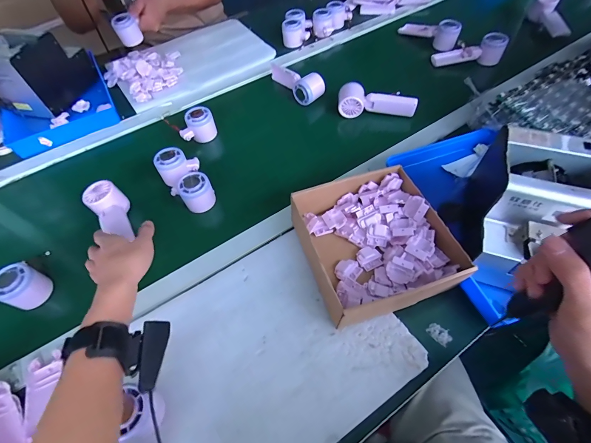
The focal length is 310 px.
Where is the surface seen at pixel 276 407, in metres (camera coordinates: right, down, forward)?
(-0.024, 0.232, 0.381)

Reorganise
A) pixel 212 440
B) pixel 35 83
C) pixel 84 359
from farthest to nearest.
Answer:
pixel 35 83
pixel 212 440
pixel 84 359

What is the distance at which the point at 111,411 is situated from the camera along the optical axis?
280mm

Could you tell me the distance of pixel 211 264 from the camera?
48.8cm

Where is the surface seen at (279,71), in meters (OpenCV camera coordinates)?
(-0.042, -0.388, 0.791)

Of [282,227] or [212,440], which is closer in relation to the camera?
[212,440]

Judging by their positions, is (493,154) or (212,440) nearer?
(212,440)

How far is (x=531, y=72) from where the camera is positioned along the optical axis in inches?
30.14

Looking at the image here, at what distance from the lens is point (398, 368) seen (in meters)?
0.397

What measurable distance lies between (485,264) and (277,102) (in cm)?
64.8

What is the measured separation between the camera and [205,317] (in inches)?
17.11

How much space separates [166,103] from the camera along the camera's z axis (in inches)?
29.97

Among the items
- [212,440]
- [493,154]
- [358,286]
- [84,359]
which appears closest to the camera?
[84,359]

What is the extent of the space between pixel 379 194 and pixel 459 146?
0.246 metres

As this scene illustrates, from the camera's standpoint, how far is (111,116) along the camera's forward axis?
2.405 feet

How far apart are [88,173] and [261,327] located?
27.04 inches

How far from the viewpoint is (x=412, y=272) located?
1.457 ft

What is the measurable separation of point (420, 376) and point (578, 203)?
0.928 ft

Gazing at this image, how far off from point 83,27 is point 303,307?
1.132 metres

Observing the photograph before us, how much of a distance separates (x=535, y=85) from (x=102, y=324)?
787 millimetres

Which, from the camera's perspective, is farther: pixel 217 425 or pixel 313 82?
pixel 313 82

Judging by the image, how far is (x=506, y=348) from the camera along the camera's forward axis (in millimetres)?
586

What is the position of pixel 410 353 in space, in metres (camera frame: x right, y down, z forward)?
(0.153, 0.175, 0.407)
